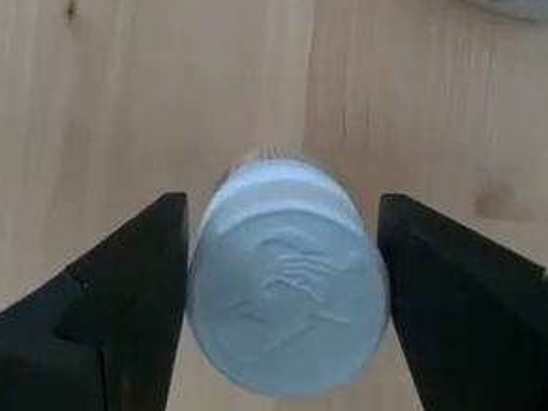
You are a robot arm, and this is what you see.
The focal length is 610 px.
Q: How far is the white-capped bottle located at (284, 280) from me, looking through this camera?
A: It's 0.092 m away.
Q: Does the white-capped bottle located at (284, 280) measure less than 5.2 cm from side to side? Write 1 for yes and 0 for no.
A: 1
